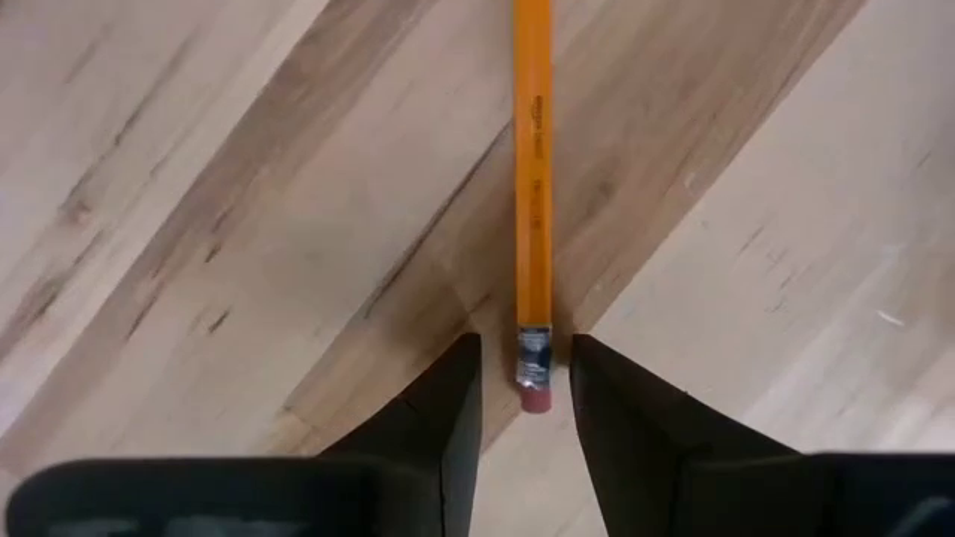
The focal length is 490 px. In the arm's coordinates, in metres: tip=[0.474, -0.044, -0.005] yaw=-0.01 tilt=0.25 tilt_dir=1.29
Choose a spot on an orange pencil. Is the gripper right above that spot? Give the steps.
Orange pencil: at (539, 102)
Where the gripper would land: (532, 354)
Gap right in the picture ~ -0.001 m
Gap up in the picture ~ 0.053 m
Picture right, in the arm's axes = (cos(yaw), sin(yaw)) = (cos(-0.01), sin(-0.01)) = (1.000, -0.010)
Picture up, in the arm's axes = (-sin(yaw), cos(yaw)) = (0.010, 1.000)
Move = gap right * picture right + gap up * picture up = -0.001 * (1.000, -0.010) + 0.053 * (0.010, 1.000) = (0.000, 0.053) m
New position = tip + move = (0.474, -0.044) + (0.000, 0.053) = (0.474, 0.009) m
Length of the move = sqrt(0.000**2 + 0.053**2) = 0.053 m
Lined up (within 0.02 m)? 0.053 >= 0.02, so no
